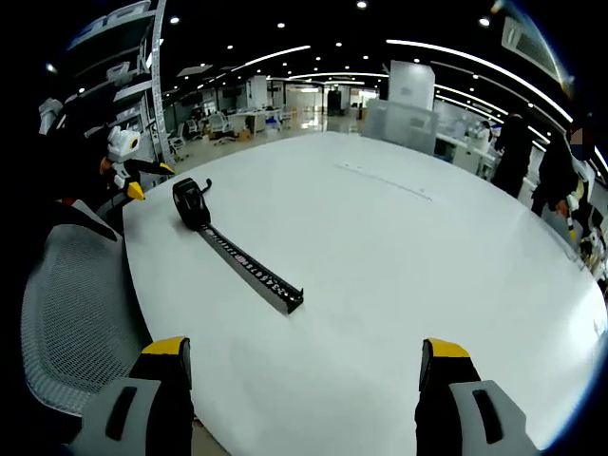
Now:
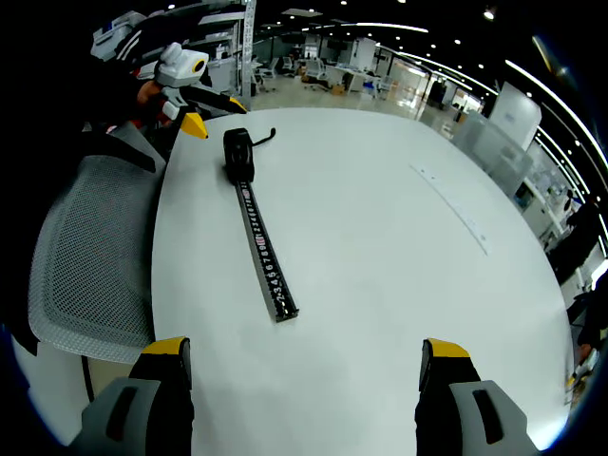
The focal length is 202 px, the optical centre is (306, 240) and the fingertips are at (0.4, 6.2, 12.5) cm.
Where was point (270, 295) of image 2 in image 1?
[272, 294]
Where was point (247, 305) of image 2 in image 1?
[253, 313]
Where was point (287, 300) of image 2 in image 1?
[288, 290]
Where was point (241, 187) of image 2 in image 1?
[203, 229]
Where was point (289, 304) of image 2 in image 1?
[292, 291]
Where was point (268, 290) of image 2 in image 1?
[268, 290]
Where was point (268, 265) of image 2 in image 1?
[257, 273]
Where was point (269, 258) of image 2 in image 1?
[255, 268]
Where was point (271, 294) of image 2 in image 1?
[273, 292]
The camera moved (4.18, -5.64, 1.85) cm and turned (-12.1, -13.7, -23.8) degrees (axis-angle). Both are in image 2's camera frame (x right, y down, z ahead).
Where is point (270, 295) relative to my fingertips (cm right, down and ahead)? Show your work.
In image 1: (272, 294)
Lens distortion: small
Without the rotation = (272, 294) rotated by (12.1, 13.7, 23.8) degrees = (310, 243)
Shift in y = 243 - 295 = -52 px
Pixels from centre = 243 - 240 = 3 px
Depth = (focal length × move down - pixels from centre × move ahead) / shift = (202 × (-5.64) - 3 × 1.85) / (-52) = (-1139.28 - 5.55) / (-52) = -1144.83 / (-52) = 22.0 cm
Right of the camera ≈ -4.1 cm
Down from the camera ≈ 6.3 cm
From the fingertips = (right, down, depth) - fingertips = (-4.1, 6.3, 22.0) - (0.4, 6.2, 12.5) = (-4.5, 0.1, 9.5) cm
Would closing now pinch that exact spot? no
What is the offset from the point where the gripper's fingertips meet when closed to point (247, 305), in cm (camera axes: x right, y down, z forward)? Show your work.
In image 1: (253, 313)
Lens distortion: small
Without the rotation = (253, 313) rotated by (12.1, 13.7, 23.8) degrees = (288, 251)
Shift in y = 251 - 305 = -54 px
Pixels from centre = 251 - 240 = 11 px
Depth = (focal length × move down - pixels from centre × move ahead) / shift = (202 × (-5.64) - 11 × 1.85) / (-54) = (-1139.28 - 20.35) / (-54) = -1159.63 / (-54) = 21.5 cm
Right of the camera ≈ -6.7 cm
Down from the camera ≈ 7.4 cm
From the fingertips = (right, down, depth) - fingertips = (-6.7, 7.4, 21.5) - (0.4, 6.2, 12.5) = (-7.1, 1.2, 9.0) cm
Would closing now pinch that exact spot? no
